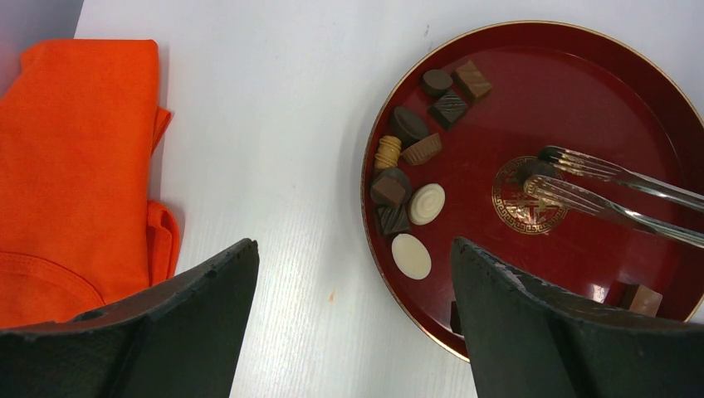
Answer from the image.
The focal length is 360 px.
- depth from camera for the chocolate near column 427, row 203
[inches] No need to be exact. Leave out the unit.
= 12
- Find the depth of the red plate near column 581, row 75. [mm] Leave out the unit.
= 330
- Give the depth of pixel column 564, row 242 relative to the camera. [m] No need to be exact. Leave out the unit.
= 0.31
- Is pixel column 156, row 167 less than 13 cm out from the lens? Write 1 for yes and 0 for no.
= 0
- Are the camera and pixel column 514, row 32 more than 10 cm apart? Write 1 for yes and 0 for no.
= 1
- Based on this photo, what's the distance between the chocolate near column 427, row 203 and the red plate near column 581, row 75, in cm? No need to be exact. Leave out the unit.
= 19
